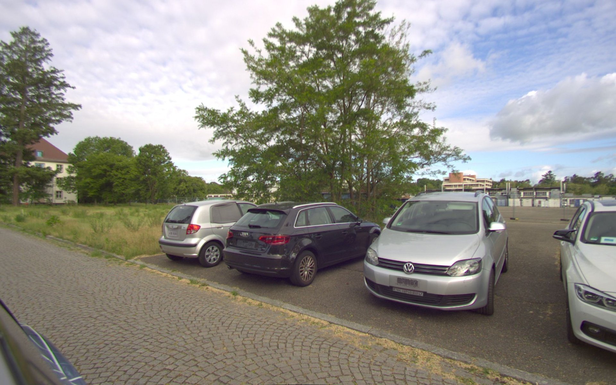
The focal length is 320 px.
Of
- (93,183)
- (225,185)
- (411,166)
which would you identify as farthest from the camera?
(93,183)

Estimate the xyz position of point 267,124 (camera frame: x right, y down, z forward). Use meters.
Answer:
(-1.30, -2.35, 11.64)

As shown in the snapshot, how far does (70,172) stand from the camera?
77.8 metres

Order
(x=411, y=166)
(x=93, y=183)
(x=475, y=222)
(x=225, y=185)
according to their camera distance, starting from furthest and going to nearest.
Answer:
1. (x=93, y=183)
2. (x=225, y=185)
3. (x=411, y=166)
4. (x=475, y=222)

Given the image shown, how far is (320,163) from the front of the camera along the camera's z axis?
47.8 feet

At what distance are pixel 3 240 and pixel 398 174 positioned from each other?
16493 millimetres

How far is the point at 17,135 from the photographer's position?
4938 centimetres

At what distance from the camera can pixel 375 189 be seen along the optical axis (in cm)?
1739

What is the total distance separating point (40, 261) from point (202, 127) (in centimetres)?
630

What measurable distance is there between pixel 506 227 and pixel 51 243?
14.7 metres

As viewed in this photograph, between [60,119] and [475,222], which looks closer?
[475,222]

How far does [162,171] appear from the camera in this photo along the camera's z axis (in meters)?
56.8

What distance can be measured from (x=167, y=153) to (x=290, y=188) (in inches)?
2164

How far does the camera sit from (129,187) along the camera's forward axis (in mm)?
58390

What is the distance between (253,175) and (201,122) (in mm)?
2956

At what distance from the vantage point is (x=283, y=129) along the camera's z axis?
11.9 metres

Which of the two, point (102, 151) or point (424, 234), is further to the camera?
point (102, 151)

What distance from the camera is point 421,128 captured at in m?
16.8

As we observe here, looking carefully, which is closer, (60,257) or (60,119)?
(60,257)

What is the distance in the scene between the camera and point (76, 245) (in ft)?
36.8

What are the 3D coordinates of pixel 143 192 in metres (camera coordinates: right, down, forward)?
(-28.07, 0.18, 56.38)

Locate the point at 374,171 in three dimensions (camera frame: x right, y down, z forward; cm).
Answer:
(370, -103, 1667)

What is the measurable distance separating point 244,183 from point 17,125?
57246 mm
